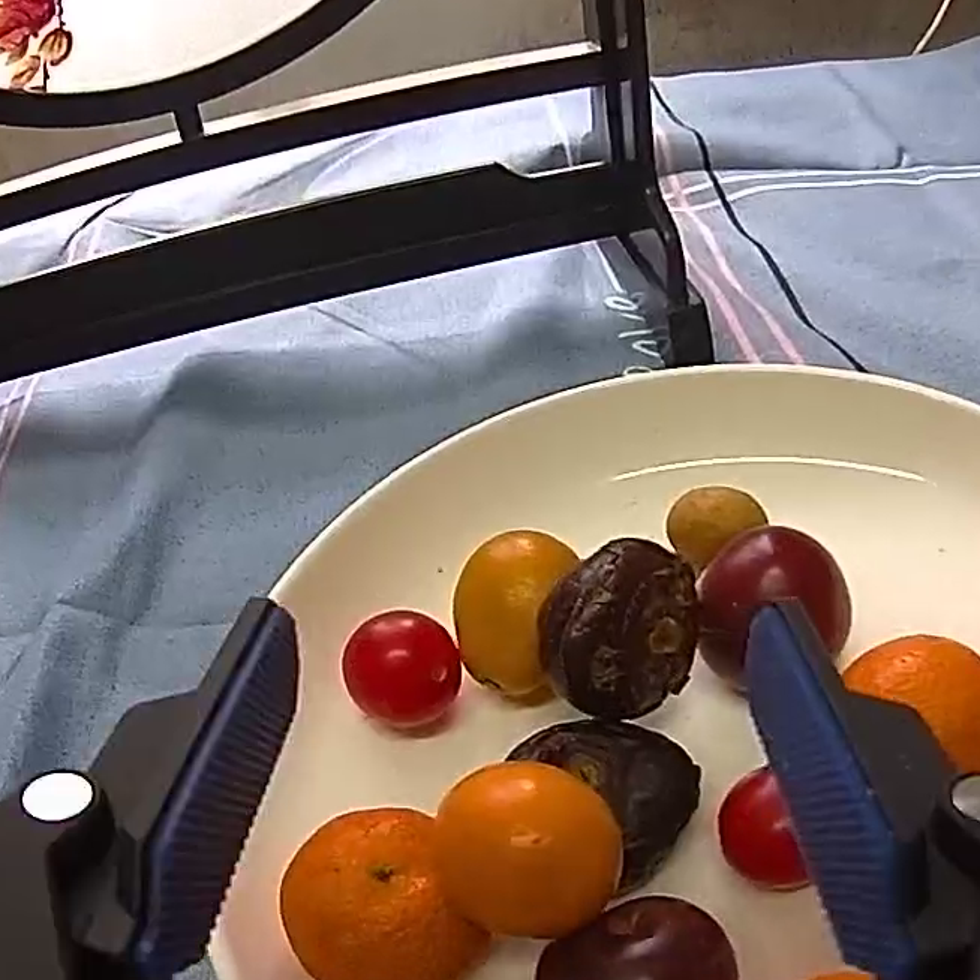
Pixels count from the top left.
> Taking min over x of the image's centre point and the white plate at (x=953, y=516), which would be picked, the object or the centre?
The centre.
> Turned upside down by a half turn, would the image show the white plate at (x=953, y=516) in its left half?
Yes.
